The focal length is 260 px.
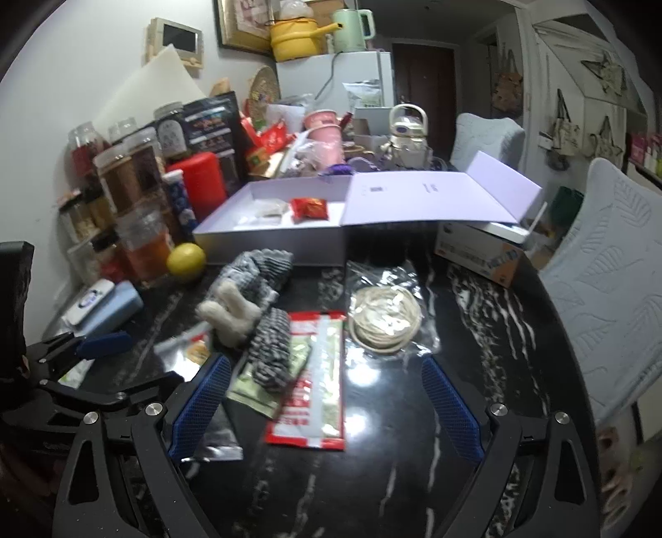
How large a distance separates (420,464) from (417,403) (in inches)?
2.09

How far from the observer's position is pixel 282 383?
0.177 m

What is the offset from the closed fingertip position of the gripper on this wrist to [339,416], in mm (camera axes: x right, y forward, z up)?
(9, 47, -66)

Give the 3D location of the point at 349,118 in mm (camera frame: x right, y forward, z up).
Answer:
(64, 580, 437)

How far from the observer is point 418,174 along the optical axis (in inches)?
16.11

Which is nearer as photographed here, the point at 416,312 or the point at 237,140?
the point at 416,312

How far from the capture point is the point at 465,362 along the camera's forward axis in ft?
0.667

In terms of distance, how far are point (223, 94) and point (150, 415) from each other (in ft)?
1.914

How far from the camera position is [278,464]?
0.503 ft

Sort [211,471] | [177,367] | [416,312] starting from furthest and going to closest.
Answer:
1. [416,312]
2. [177,367]
3. [211,471]

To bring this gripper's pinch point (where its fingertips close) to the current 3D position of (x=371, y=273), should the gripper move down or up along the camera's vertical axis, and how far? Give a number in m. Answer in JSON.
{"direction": "up", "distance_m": 0.046}

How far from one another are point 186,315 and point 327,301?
179mm

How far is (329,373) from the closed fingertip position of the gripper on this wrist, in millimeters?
85

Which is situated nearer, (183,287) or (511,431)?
(511,431)

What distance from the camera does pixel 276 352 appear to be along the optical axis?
18.7 centimetres

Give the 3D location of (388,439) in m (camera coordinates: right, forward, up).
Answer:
(0.047, 0.162, -0.119)

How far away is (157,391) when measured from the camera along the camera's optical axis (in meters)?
0.113

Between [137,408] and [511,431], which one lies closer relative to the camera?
[511,431]

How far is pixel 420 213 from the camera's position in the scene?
0.934ft

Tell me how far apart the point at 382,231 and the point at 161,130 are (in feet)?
1.402

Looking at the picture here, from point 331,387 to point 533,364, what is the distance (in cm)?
20.3

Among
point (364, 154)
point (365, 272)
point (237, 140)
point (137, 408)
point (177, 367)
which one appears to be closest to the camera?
point (137, 408)

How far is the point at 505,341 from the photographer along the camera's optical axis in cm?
21.1

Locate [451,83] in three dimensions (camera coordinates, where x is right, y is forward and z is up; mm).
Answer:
(1813, 2499, 2854)

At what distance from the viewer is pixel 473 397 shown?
0.074 meters

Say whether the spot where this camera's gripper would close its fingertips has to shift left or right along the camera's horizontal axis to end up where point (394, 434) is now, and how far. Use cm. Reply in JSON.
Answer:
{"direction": "right", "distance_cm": 5.1}

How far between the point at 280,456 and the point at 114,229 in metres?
0.395
